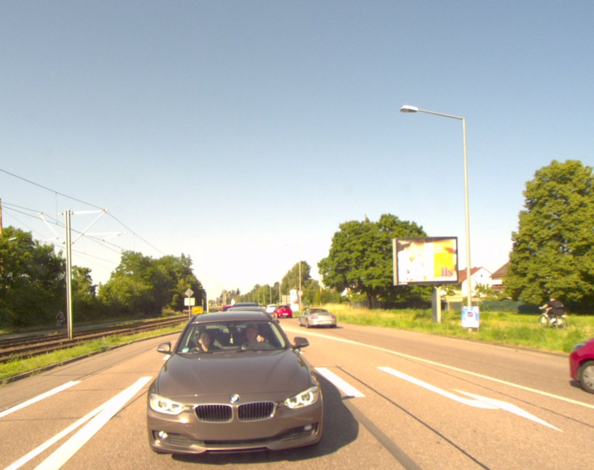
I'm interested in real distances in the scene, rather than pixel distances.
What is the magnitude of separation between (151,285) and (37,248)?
3498 centimetres

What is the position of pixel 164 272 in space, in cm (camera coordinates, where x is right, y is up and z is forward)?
(-2621, -747, 7670)

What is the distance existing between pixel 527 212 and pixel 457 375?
1688 inches

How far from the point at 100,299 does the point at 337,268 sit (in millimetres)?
37474

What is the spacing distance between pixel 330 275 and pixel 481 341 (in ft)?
158

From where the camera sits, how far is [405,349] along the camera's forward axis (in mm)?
14254

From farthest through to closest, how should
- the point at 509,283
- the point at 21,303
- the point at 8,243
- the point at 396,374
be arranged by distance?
1. the point at 509,283
2. the point at 21,303
3. the point at 8,243
4. the point at 396,374

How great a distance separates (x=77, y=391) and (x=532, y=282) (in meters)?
44.1

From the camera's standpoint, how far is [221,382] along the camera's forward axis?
3.89 m

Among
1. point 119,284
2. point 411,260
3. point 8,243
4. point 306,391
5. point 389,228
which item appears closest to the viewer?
point 306,391

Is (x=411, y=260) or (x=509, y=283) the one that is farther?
(x=509, y=283)

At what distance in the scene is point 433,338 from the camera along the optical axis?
18.9m

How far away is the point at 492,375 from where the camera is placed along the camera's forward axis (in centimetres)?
941

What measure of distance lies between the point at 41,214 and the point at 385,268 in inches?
1786

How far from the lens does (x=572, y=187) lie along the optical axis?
4255 centimetres

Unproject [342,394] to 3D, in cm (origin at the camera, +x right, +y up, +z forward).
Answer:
(80, -290, 714)

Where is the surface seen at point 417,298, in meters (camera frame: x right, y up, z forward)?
(20.69, -11.68, 73.87)

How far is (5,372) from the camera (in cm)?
894

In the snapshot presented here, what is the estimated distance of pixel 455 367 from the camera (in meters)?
10.6

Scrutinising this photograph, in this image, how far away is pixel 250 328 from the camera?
5328 millimetres

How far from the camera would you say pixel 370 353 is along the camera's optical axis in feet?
42.9

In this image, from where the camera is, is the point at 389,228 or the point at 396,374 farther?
the point at 389,228

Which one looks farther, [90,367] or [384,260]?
[384,260]
